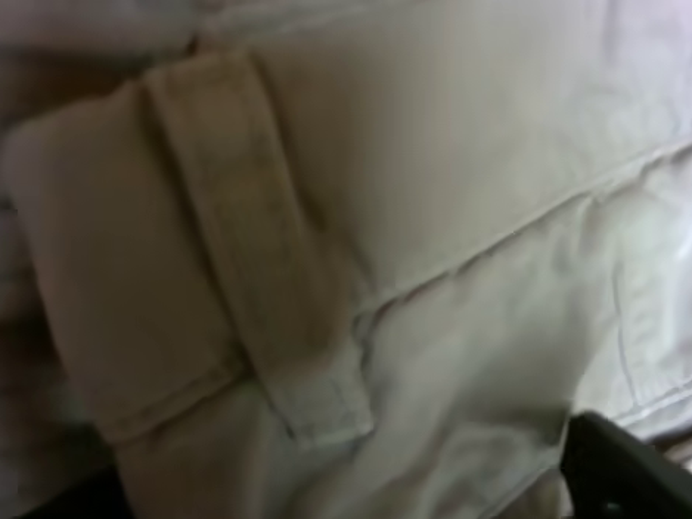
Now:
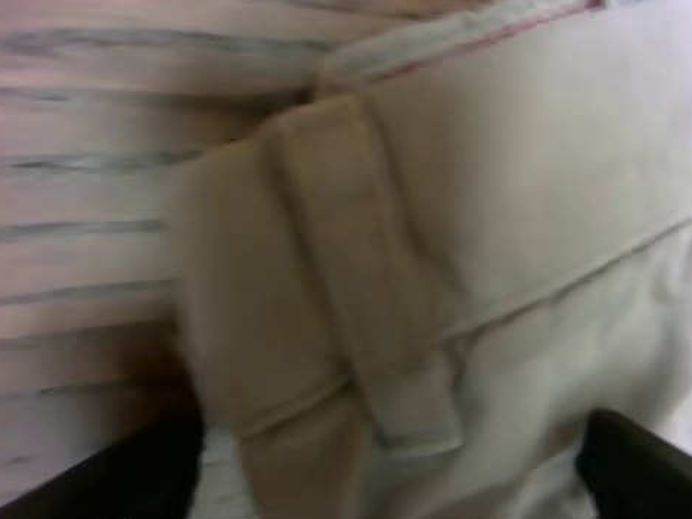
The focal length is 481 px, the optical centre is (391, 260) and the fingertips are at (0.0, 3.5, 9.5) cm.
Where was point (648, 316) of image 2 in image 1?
[551, 288]
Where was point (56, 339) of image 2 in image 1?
out of view
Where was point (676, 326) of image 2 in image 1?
[576, 298]
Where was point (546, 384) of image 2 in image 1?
[456, 360]
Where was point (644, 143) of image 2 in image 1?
[542, 119]
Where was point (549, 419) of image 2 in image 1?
[460, 396]
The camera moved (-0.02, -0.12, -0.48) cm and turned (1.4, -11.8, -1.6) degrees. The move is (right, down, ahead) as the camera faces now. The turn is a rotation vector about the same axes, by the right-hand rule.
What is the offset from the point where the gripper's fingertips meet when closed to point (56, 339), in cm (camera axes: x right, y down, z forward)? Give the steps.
In image 1: out of view, so can't triangulate
Estimated depth ≈ 8.7 cm
Right of the camera = (x - centre x) * depth / focal length = (56 - 391) * 8.7 / 481 = -6.1 cm
Down from the camera = (y - centre y) * depth / focal length = (339 - 260) * 8.7 / 481 = 1.4 cm
Offset = (right, down, depth) - fingertips = (-6.1, 1.4, 8.7) - (0.0, 3.5, 9.5) = (-6.1, -2.1, -0.8) cm
Between the fingers? no
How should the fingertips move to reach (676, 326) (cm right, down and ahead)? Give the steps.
In image 1: (576, 298)
Lens distortion: small, but there's too little parallax to triangulate reliably
Estimated depth ≈ 8.8 cm
Right of the camera = (x - centre x) * depth / focal length = (676 - 391) * 8.8 / 481 = 5.2 cm
Down from the camera = (y - centre y) * depth / focal length = (326 - 260) * 8.8 / 481 = 1.2 cm
Offset = (right, down, depth) - fingertips = (5.2, 1.2, 8.8) - (0.0, 3.5, 9.5) = (5.2, -2.3, -0.7) cm
Between the fingers? no
